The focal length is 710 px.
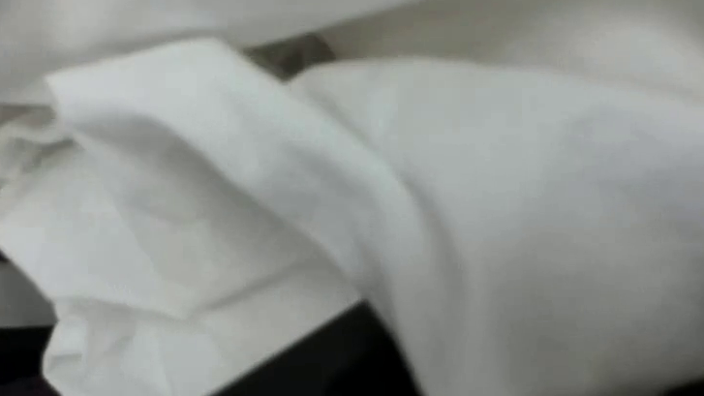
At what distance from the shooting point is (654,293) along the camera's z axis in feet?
0.327

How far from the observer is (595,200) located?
4.07 inches

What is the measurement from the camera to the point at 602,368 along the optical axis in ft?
0.300

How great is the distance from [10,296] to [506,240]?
264 millimetres

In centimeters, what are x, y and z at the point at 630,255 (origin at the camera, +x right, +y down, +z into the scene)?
(4.1, 0.8, 10.1)

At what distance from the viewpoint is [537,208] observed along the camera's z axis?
0.345 feet

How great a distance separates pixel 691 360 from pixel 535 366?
0.071 feet

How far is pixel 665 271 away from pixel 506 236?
0.92 inches

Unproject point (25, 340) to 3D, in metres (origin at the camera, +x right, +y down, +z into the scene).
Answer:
(-0.128, 0.056, 0.298)

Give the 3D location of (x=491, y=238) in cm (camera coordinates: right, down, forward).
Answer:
(2.1, 0.6, 10.6)

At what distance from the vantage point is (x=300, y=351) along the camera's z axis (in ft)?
0.345

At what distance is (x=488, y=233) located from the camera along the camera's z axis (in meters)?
0.106

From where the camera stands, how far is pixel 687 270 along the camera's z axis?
0.100 meters

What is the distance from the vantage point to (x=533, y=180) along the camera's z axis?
106 millimetres

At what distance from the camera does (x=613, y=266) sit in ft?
0.332
